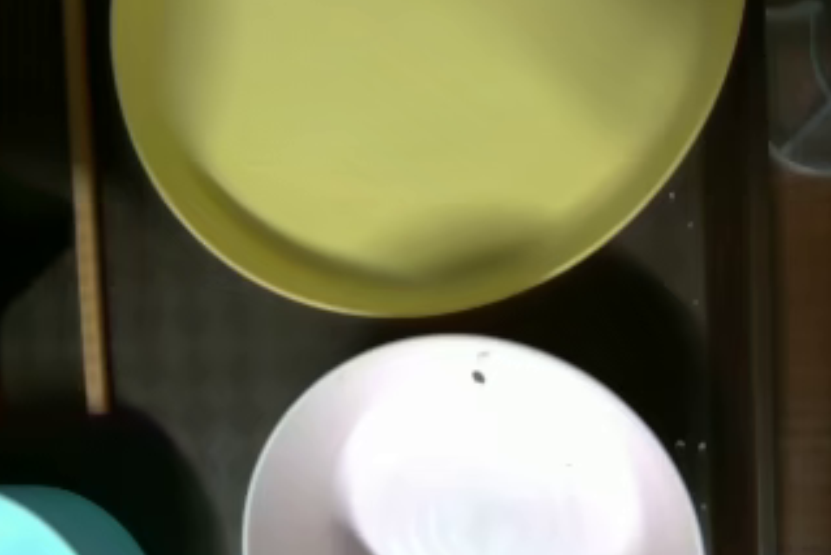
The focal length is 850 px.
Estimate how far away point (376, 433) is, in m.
0.266
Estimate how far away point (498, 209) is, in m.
0.253
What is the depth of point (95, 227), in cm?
30.0
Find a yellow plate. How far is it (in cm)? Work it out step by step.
Location: (420, 42)
Opposite edges: (121, 92), (715, 92)
Span in the image = 715 - 121 = 594 px
Actual span ≈ 17.6 cm
Depth = focal length × actual span / span in the image = 850 × 17.6 / 594 = 25.2 cm
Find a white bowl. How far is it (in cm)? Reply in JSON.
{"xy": [472, 532], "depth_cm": 26.1}
